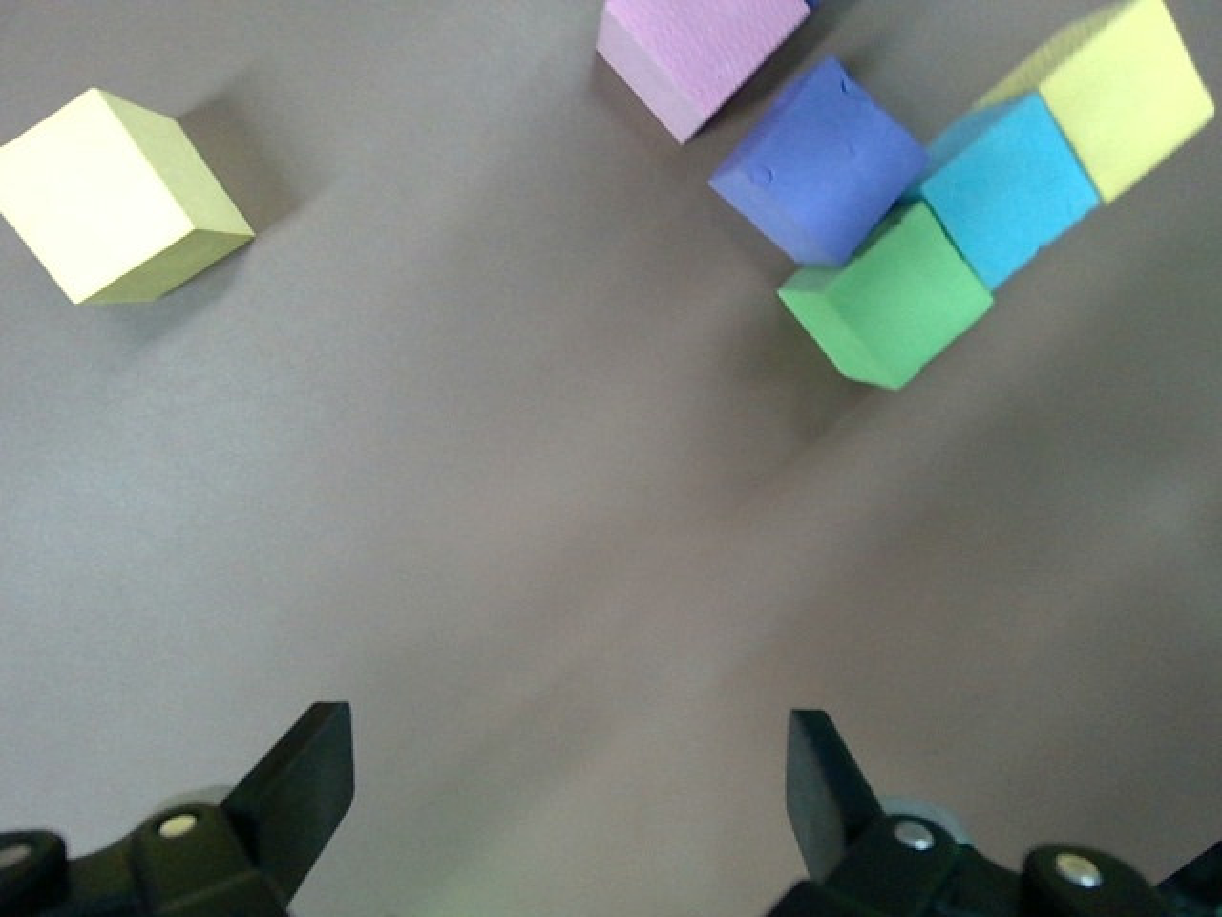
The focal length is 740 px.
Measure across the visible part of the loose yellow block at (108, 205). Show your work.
True size ≈ 8.3 cm
Edges: (36, 256), (193, 146)
Apparent size = sqrt((193 - 36)^2 + (256 - 146)^2) = 192 px
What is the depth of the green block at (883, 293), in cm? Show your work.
True size ≈ 6.0 cm
Edges: (856, 255), (930, 359)
Apparent size = sqrt((930 - 856)^2 + (359 - 255)^2) = 128 px
Distance = focal length * true size / apparent size = 740 * 6.0 / 128 = 34.7 cm
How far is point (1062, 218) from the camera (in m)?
0.327
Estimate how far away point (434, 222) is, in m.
0.361
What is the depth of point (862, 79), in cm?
36.0
